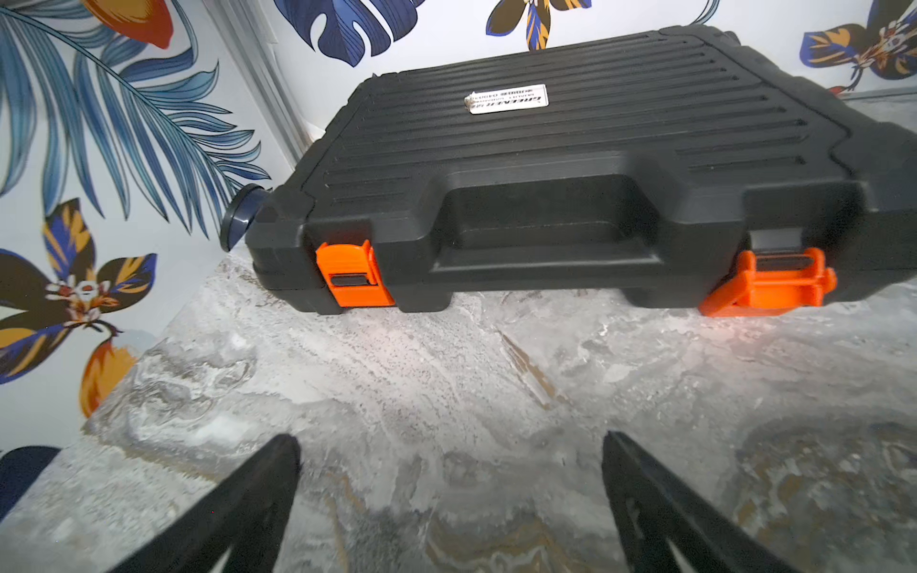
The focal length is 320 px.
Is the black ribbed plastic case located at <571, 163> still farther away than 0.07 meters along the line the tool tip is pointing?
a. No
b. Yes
b. Yes

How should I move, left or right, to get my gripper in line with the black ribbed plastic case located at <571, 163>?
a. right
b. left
a. right

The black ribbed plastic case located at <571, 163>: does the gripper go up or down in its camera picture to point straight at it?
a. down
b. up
b. up

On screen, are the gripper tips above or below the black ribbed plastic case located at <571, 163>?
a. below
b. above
a. below

